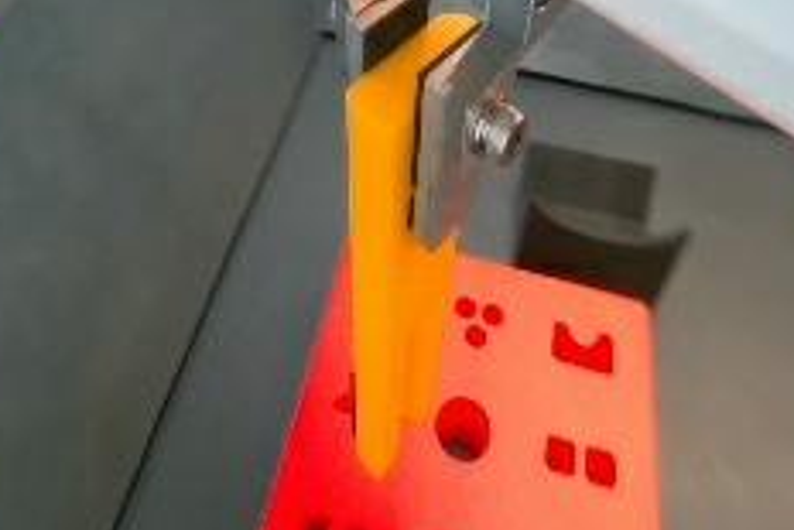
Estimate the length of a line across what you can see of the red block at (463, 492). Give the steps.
Actual size ≈ 23.3 cm
Edges: (275, 492), (655, 492)
Apparent size = 655 − 275 = 380 px
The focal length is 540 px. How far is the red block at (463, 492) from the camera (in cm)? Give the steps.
Distance = focal length × actual size / apparent size = 540 × 23.3 / 380 = 33.1 cm
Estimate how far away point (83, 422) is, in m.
0.357
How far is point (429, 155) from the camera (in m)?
0.118
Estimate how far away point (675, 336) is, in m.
0.441
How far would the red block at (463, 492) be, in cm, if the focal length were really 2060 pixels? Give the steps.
Distance = focal length × actual size / apparent size = 2060 × 23.3 / 380 = 126.3 cm
